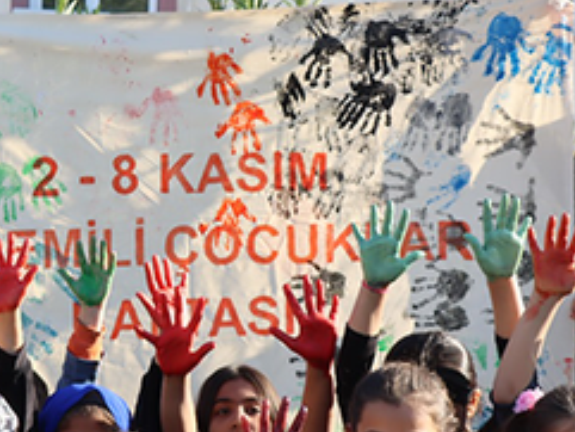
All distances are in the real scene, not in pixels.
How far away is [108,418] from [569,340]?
184cm

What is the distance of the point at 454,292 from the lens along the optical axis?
17.9 feet

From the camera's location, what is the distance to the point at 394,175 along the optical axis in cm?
557

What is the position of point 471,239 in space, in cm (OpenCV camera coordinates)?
(45, 6, 427)

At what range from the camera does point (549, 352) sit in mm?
5353

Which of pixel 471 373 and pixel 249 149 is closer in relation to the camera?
pixel 471 373

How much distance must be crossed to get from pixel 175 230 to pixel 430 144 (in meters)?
0.87

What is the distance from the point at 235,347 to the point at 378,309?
1297mm

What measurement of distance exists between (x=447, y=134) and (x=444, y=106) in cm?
9

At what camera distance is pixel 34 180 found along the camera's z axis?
5.48m

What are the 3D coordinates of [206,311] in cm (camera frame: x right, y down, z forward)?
(-26, 30, 541)

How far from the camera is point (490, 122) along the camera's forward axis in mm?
5568

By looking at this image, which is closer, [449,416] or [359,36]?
[449,416]

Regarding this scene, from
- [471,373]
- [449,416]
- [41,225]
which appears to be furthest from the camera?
[41,225]

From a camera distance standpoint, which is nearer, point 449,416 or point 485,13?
point 449,416

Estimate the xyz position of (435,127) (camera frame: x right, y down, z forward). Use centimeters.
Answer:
(47, -28, 558)

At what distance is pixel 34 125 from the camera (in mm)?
5537

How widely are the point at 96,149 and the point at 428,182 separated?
108 cm

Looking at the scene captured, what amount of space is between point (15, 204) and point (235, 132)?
2.48 feet

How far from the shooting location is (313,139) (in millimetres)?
5597

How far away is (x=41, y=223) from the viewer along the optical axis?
546 cm

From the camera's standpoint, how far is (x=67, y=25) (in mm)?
5618

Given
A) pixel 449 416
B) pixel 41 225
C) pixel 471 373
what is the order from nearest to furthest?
pixel 449 416 < pixel 471 373 < pixel 41 225
